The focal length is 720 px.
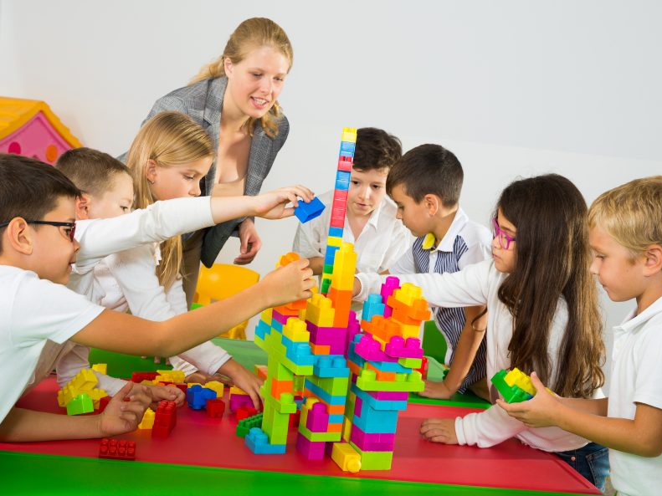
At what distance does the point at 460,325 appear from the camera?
213 centimetres

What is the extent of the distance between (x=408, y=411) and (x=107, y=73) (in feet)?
8.87

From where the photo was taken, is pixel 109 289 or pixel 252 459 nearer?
pixel 252 459

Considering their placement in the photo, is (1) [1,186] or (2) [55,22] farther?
(2) [55,22]

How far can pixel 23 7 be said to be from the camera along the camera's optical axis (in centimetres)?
369

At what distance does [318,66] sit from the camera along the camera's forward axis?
11.9 feet

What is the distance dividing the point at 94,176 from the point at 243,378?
2.04ft

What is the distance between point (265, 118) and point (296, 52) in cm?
128

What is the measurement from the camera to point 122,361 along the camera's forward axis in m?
1.84

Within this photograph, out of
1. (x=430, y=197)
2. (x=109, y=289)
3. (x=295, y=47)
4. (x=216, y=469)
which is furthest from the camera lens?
(x=295, y=47)

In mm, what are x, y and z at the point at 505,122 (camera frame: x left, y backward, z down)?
(-891, -3722, -641)

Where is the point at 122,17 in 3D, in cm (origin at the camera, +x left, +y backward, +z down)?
(106, -361, -117)

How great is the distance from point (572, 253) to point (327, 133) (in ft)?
7.18

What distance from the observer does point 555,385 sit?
157cm

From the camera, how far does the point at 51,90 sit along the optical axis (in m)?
3.70

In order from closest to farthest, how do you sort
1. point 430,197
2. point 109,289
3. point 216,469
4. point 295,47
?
point 216,469 → point 109,289 → point 430,197 → point 295,47

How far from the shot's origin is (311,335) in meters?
1.24

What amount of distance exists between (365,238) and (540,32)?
183 centimetres

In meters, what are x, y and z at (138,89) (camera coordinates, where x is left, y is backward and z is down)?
(0.98, -3.64, -0.81)

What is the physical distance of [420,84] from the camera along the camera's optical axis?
3674 mm

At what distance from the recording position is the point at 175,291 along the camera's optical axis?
1.85 meters

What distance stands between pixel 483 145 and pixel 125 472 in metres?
2.94

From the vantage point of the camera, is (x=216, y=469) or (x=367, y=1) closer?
(x=216, y=469)
